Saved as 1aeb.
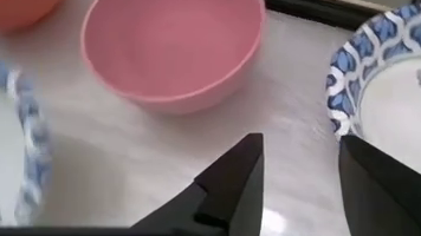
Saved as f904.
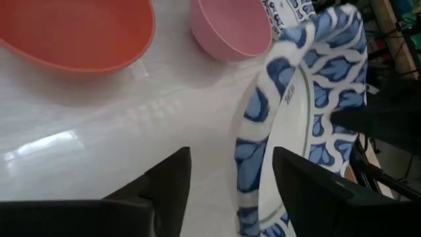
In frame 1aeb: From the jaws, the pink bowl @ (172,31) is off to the left as seen in the photo.
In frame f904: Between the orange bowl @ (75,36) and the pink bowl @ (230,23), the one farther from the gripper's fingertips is the pink bowl.
